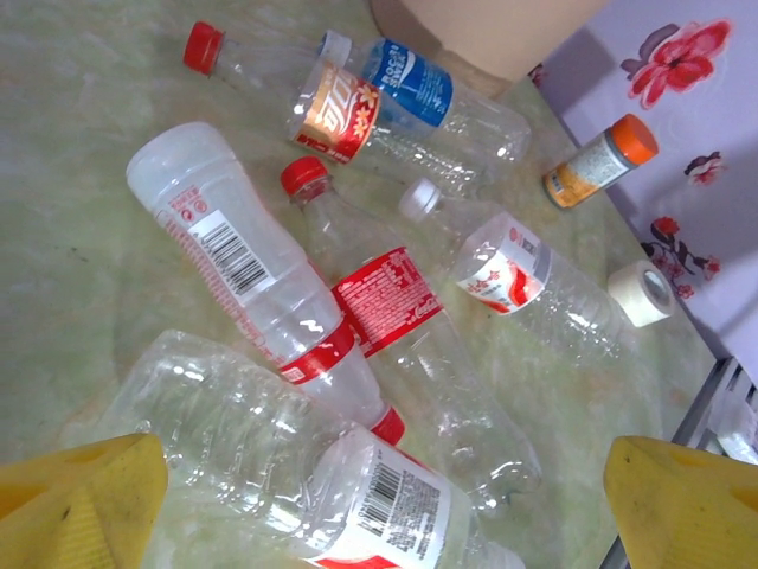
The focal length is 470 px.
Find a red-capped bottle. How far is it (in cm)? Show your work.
Position in the image: (379, 296)
Endpoints: (292, 164), (506, 500)
Size in pixels = √((506 - 292)² + (500 - 164)²) = 398 px
Real size ≈ 23.5 cm
Depth = focal length · real size / size in pixels = 470 · 23.5 / 398 = 27.8 cm
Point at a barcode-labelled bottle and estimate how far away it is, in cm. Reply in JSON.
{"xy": [391, 498], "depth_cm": 20.8}
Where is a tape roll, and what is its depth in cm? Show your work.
Position in the image: (640, 293)
Endpoints: (624, 265), (658, 320)
Size in pixels = √((658 - 624)² + (320 - 265)²) = 65 px
Real size ≈ 6.8 cm
Depth = focal length · real size / size in pixels = 470 · 6.8 / 65 = 49.2 cm
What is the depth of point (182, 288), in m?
0.26
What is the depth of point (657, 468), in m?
0.08
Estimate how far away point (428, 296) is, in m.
0.28
